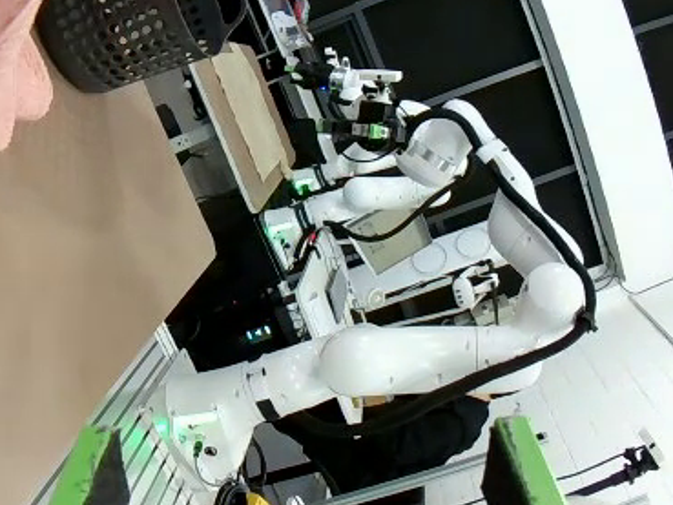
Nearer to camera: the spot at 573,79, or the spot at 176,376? The spot at 176,376
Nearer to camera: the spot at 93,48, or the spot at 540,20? The spot at 93,48
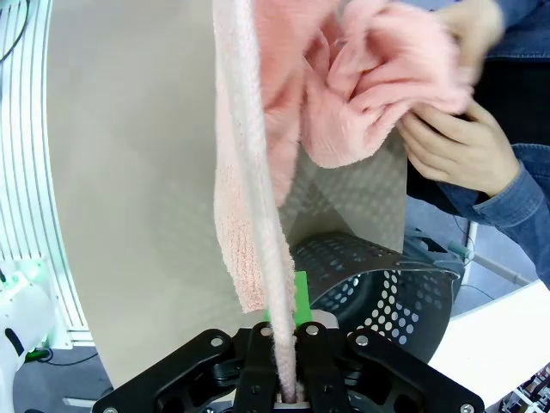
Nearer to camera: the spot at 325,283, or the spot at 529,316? The spot at 325,283
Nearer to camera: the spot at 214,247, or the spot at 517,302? The spot at 214,247
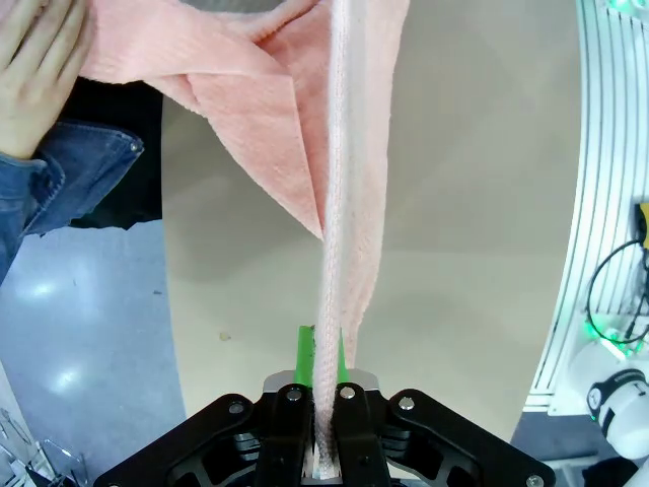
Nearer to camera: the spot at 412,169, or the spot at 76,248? The spot at 412,169
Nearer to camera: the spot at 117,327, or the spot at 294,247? The spot at 294,247
